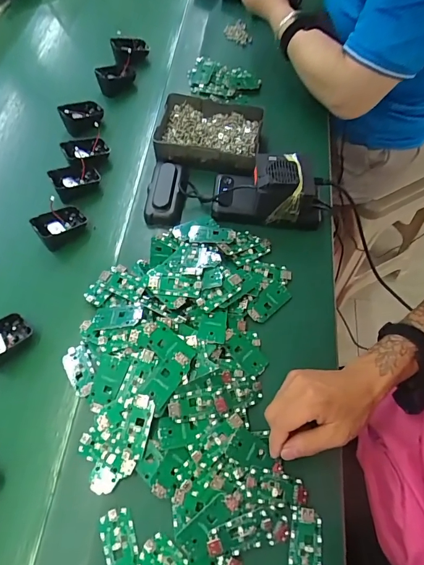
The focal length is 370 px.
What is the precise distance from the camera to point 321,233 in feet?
1.78

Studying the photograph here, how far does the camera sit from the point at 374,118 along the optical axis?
690mm

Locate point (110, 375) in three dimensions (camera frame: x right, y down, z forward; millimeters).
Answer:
(-114, 105, 418)

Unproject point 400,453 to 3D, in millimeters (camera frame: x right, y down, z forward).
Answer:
(227, 206, 448)

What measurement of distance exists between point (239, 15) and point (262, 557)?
943 mm

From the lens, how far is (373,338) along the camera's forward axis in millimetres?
1287

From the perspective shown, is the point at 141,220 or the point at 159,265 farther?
the point at 141,220

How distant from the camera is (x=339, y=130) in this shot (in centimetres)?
68.4

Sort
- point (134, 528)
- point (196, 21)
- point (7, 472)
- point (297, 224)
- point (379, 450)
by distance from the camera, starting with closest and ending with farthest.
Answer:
point (134, 528), point (7, 472), point (379, 450), point (297, 224), point (196, 21)

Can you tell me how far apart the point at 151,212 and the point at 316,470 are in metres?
0.38

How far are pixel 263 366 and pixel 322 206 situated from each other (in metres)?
0.25

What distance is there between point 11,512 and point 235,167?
0.52 metres

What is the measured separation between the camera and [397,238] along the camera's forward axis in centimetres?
135.2

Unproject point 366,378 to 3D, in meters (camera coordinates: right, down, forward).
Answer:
(0.166, 0.103, 0.399)

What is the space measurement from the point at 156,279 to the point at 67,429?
0.20 metres

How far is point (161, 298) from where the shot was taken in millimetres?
454

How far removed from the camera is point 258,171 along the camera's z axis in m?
0.50

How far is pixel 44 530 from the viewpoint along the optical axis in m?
0.38

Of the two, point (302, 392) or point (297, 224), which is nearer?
point (302, 392)

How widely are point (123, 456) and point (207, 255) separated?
255mm

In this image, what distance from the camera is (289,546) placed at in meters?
0.37

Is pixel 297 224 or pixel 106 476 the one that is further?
pixel 297 224

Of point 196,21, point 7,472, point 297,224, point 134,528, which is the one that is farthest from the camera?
point 196,21
